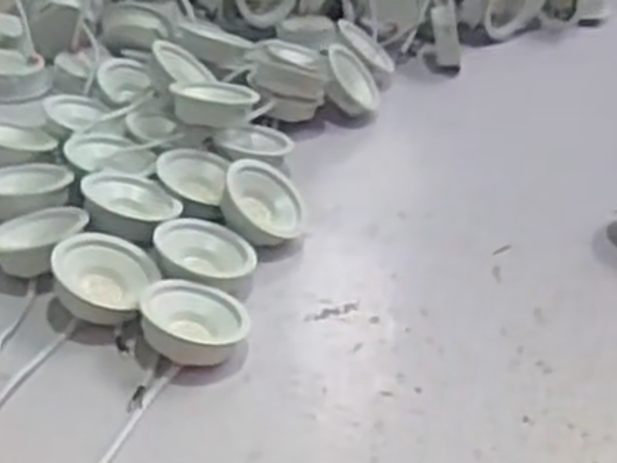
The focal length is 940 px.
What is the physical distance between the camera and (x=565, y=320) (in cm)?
66.5

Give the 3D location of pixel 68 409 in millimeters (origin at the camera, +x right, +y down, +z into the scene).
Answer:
(-141, 105, 551)

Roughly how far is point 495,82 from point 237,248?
1.596ft

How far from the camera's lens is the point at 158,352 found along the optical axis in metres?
0.58

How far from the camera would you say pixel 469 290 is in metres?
0.68

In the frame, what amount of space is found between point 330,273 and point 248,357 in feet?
0.36

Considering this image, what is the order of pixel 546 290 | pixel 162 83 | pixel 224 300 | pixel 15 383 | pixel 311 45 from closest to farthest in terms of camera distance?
pixel 15 383 < pixel 224 300 < pixel 546 290 < pixel 162 83 < pixel 311 45

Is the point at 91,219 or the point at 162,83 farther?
the point at 162,83

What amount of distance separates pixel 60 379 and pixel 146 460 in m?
0.09

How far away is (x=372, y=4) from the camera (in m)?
0.99

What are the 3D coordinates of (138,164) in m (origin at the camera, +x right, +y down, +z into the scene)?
(-0.131, -0.051, 0.737)

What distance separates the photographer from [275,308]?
2.121ft

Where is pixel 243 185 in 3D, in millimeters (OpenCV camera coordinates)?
(-48, -33, 700)

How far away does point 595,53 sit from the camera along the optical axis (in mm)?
1123

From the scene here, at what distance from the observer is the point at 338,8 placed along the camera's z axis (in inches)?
40.44

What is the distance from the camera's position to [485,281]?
2.258ft

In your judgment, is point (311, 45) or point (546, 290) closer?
point (546, 290)

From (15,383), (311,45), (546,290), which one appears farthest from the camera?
(311,45)

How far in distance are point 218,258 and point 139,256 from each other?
0.184 ft

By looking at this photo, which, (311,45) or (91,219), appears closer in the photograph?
(91,219)

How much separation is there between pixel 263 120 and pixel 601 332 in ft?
1.15

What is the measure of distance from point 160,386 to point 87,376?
4.6cm

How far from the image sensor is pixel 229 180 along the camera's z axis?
694 millimetres
